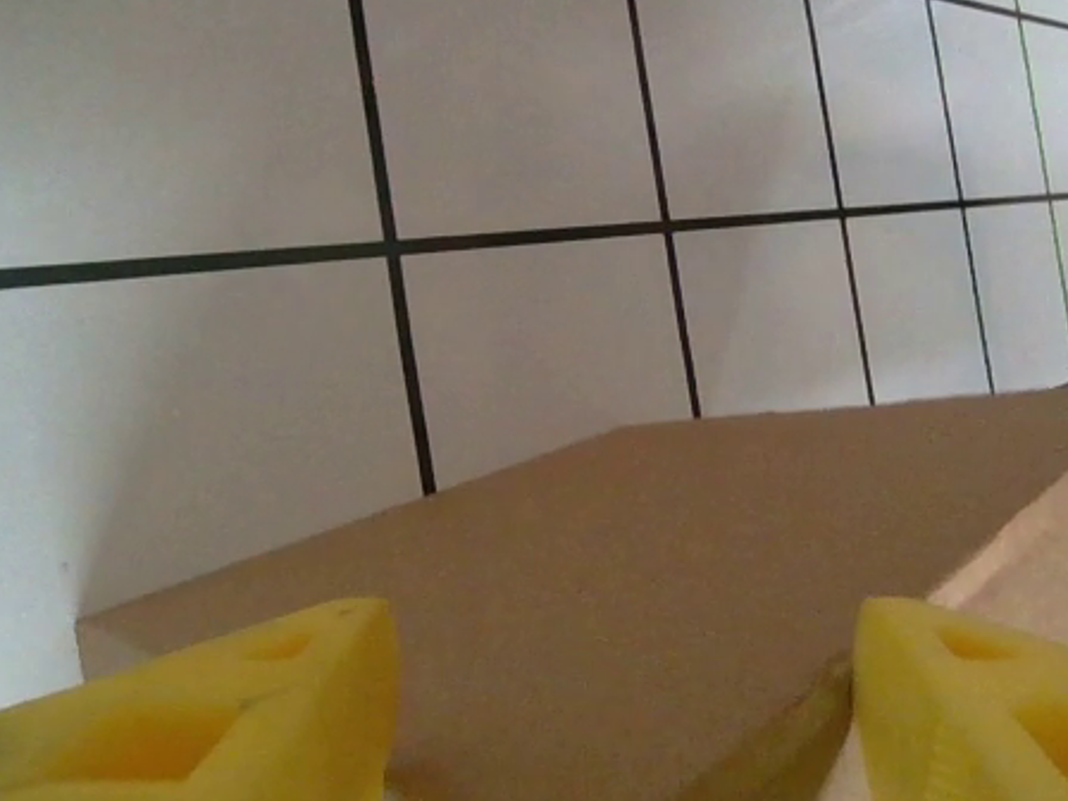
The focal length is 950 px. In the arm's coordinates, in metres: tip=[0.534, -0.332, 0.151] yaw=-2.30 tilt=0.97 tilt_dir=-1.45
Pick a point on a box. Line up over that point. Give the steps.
Box: at (628, 604)
Spot straight below the gripper: (154, 565)
Error right in the image ≈ 0.019 m
Error up in the image ≈ 0.001 m
Image right, in the arm's axes = (cos(yaw), sin(yaw)) = (cos(-2.30), sin(-2.30)) = (-0.666, -0.746)
Image up, in the arm's axes = (-sin(yaw), cos(yaw)) = (0.746, -0.666)
Move = error right · image right + error up · image up = 0.019 · (-0.666, -0.746) + 0.001 · (0.746, -0.666) = (-0.012, -0.015) m
New position = tip + move = (0.534, -0.332) + (-0.012, -0.015) = (0.522, -0.347) m
Distance to move = √((-0.012)² + (-0.015)²) = 0.019 m
Lined up before the move (within 0.02 m)? 0.019 < 0.02, so yes
